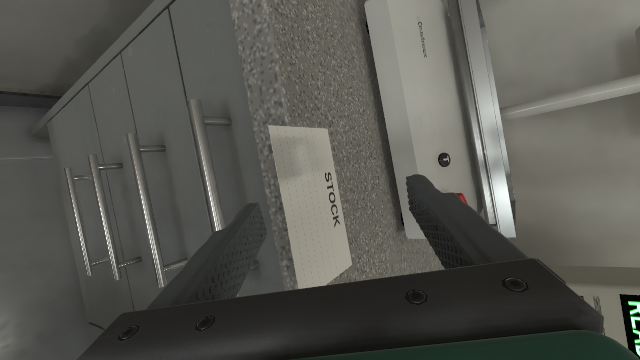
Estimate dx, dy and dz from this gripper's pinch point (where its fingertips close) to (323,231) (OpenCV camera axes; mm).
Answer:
(-6, 25, 48)

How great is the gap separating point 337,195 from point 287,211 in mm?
70

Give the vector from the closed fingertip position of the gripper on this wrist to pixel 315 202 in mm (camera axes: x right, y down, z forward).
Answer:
(-12, 1, 45)

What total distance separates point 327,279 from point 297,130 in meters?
0.12

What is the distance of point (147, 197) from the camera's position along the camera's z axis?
36.4 cm

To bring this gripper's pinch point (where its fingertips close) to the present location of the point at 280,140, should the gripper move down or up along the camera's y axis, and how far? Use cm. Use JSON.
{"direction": "up", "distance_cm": 4.6}

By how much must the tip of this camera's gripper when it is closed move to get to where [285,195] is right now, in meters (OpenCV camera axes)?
(-0.033, -0.006, 0.017)

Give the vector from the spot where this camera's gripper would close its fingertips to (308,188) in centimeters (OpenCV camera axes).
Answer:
(-1.8, -1.1, 4.0)

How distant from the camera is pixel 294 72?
0.761ft

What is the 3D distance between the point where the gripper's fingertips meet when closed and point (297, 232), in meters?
0.04

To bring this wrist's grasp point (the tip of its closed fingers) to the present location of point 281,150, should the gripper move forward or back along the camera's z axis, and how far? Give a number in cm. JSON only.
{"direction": "forward", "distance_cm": 2.0}

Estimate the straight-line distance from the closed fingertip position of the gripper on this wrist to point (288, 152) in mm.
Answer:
56

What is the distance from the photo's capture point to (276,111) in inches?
8.74

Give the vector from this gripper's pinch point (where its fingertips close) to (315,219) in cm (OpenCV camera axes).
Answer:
(-1.2, 1.4, 4.2)

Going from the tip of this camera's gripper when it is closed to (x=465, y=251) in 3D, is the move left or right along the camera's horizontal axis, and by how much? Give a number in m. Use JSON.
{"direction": "right", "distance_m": 0.039}

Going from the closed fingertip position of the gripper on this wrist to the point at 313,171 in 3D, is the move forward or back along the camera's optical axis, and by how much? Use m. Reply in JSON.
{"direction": "forward", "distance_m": 0.049}

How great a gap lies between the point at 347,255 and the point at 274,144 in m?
0.12

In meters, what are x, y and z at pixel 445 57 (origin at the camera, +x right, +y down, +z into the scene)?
(0.161, -0.157, 0.366)

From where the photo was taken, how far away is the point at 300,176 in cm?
21.9

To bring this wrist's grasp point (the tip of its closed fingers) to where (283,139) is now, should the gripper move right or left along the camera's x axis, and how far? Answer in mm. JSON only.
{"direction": "left", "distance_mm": 35}
